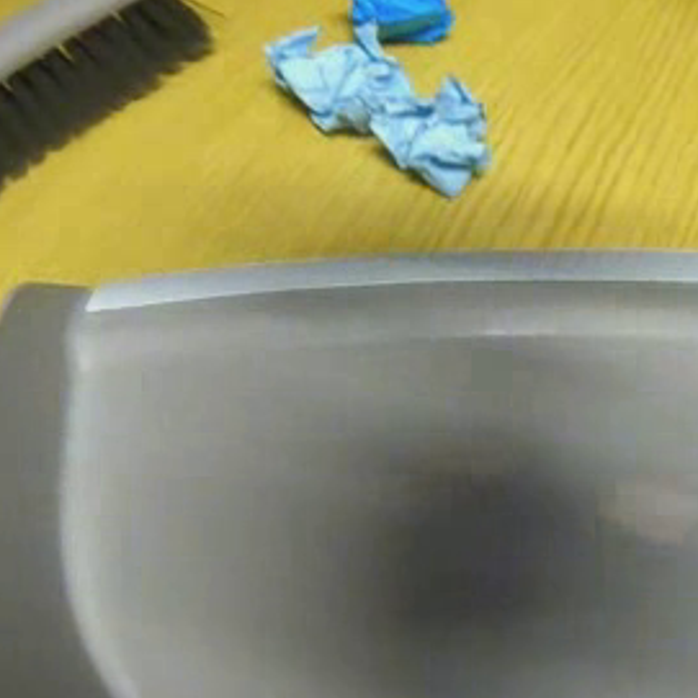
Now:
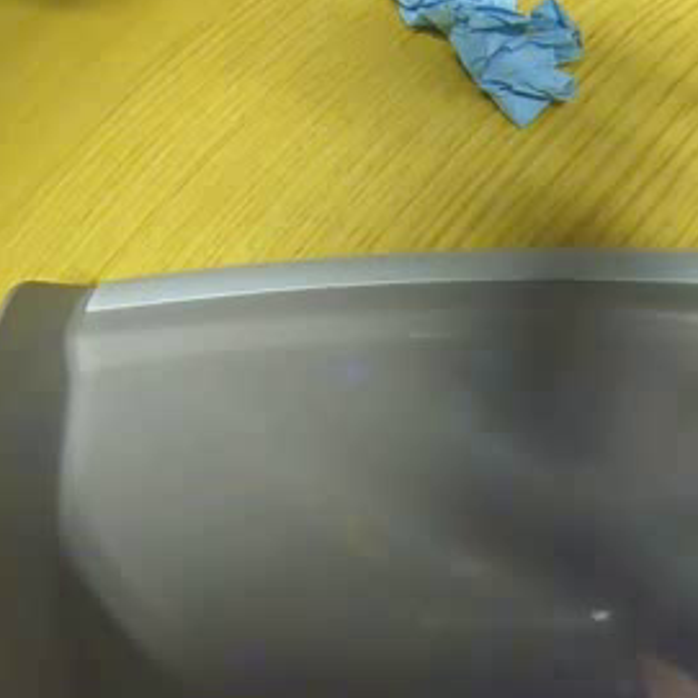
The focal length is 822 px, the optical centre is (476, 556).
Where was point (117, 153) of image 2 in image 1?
[76, 273]
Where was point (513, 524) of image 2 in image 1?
[567, 512]
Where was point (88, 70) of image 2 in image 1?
[29, 208]
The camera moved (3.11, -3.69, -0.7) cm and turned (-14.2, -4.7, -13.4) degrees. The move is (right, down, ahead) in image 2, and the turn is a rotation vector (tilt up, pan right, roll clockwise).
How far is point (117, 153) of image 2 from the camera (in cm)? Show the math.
Same point in image 1: (76, 273)
Lens distortion: too large to triangulate
Estimated depth ~ 19.3 cm
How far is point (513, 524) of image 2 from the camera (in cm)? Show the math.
Same point in image 1: (567, 512)
Lens distortion: small
Corrected for the turn = (567, 512) rotated by (14.2, 4.7, 13.4) degrees = (674, 333)
Shift in y = 333 - 524 = -191 px
Pixels from centre = 333 - 556 = -223 px
Depth = (focal length * move down - pixels from centre * move ahead) / shift = (822 * (-3.69) - (-223) * (-0.7)) / (-191) = (-3033.18 - 156.1) / (-191) = -3189.28 / (-191) = 16.7 cm
